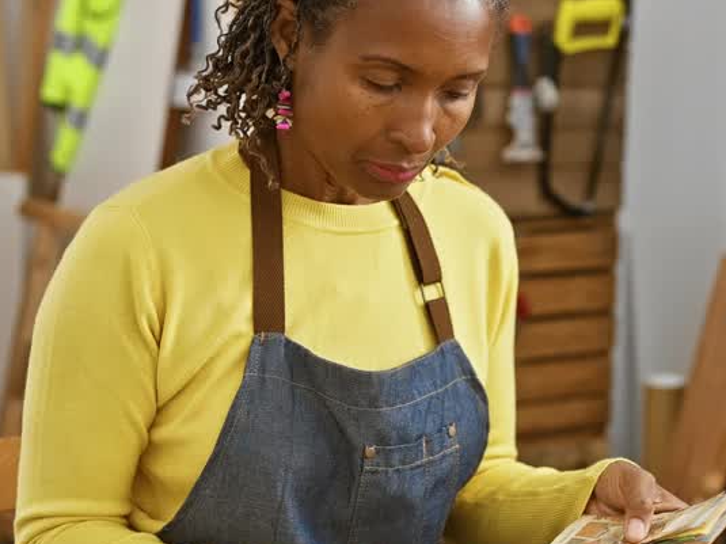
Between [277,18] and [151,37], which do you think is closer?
[277,18]

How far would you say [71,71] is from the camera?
425cm

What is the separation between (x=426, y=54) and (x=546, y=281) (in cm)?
215

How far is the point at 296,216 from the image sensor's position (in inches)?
66.2

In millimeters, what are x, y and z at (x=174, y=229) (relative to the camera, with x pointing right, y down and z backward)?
(-187, -42, -1615)

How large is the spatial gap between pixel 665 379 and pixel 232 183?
2.40 m

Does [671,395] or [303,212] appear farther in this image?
[671,395]

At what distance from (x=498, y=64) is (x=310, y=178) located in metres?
1.85

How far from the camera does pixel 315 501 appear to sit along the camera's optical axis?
65.4 inches

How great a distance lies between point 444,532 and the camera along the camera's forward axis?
185cm

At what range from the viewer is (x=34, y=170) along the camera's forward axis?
4.92 meters

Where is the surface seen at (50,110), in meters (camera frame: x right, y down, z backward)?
(-0.91, -0.48, -4.81)

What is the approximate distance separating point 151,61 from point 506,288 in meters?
2.49

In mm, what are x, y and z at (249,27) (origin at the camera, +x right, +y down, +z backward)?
(-117, -253, -1673)

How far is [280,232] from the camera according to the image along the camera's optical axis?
1.66 metres

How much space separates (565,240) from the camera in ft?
12.0

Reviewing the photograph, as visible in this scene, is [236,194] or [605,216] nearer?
[236,194]

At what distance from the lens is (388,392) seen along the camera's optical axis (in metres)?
1.66

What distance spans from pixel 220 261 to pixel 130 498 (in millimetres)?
262

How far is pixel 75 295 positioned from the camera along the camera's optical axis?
1.57 metres

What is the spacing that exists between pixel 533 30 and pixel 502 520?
6.29 ft
